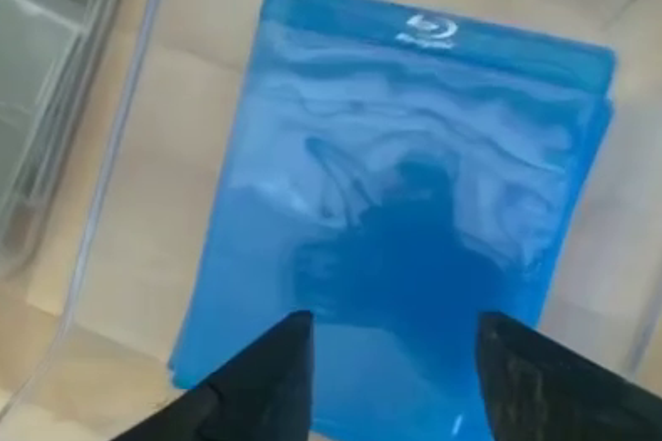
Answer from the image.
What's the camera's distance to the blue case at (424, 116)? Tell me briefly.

Looks like 200 millimetres.

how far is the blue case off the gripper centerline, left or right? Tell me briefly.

My estimate is 21 millimetres to the right.

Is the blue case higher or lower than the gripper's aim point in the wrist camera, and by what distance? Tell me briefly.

Move 30 millimetres up.

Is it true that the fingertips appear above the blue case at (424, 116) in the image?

No.

